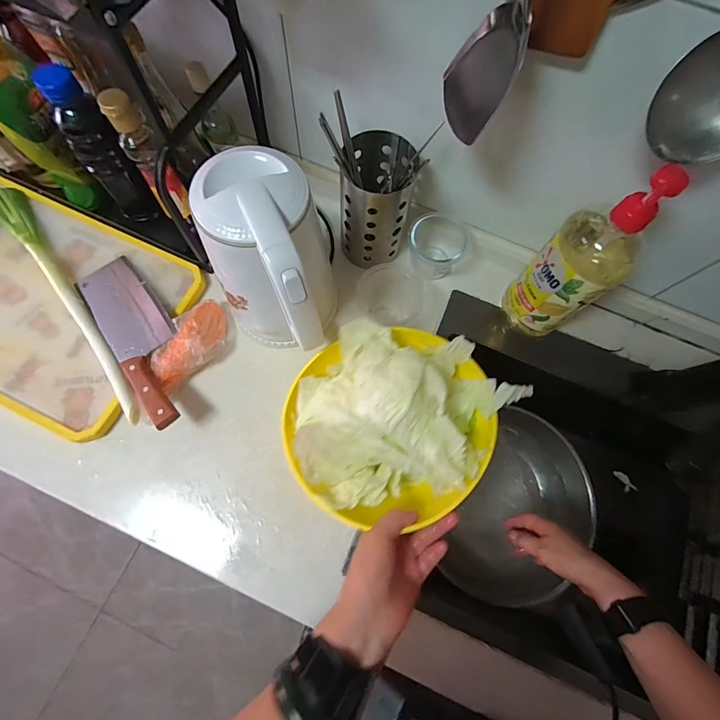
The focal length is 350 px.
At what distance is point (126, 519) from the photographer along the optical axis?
0.46 meters

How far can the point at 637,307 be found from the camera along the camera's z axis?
1.893 ft

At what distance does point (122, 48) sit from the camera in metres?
0.30

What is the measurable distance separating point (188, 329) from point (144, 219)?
0.25 metres

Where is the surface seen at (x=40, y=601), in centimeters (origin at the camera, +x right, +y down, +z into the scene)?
(-106.0, 80.1, 116.8)

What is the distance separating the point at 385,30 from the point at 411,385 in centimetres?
39.0

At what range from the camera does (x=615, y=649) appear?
1.220 feet

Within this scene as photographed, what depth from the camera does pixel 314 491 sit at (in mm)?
392

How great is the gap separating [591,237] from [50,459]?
0.74 metres

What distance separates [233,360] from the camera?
0.53 metres

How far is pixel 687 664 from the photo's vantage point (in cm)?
32.1

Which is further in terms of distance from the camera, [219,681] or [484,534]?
[219,681]

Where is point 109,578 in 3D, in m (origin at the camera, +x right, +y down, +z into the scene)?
(-0.847, 0.738, 1.191)

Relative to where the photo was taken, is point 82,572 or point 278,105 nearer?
point 278,105

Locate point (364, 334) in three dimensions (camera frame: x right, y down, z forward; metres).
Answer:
(0.005, -0.031, 0.425)

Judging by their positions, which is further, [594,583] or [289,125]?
[289,125]

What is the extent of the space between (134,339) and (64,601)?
48.47 inches

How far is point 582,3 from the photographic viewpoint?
29.2cm

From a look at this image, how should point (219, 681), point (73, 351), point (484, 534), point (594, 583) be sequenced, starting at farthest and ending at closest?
1. point (219, 681)
2. point (484, 534)
3. point (73, 351)
4. point (594, 583)

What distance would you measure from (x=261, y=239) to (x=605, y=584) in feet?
1.72

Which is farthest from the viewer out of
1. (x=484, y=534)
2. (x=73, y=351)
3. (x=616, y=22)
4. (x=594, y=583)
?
(x=484, y=534)

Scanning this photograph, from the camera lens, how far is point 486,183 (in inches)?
19.61

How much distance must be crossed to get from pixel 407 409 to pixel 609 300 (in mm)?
453
